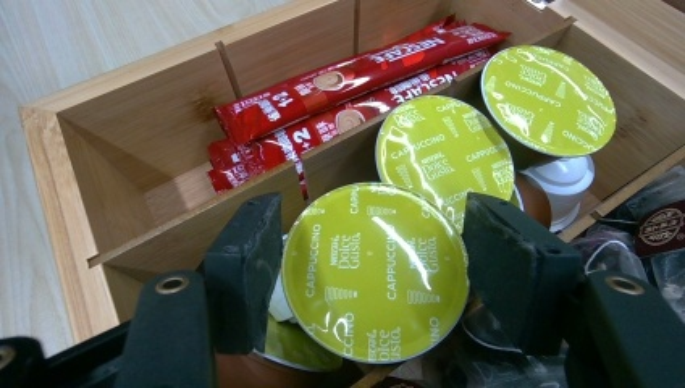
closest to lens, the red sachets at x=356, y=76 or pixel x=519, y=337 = pixel x=519, y=337
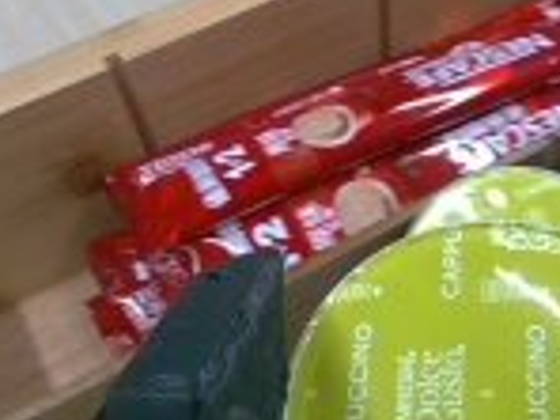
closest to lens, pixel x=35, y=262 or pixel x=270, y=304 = pixel x=270, y=304
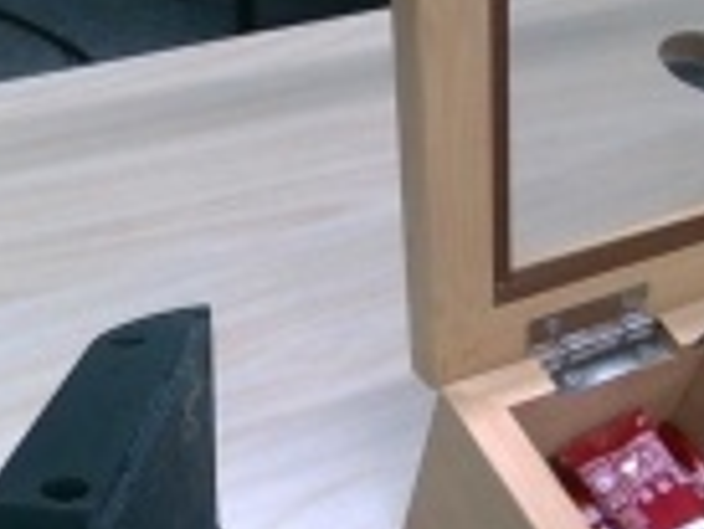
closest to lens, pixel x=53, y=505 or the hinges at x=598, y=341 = pixel x=53, y=505
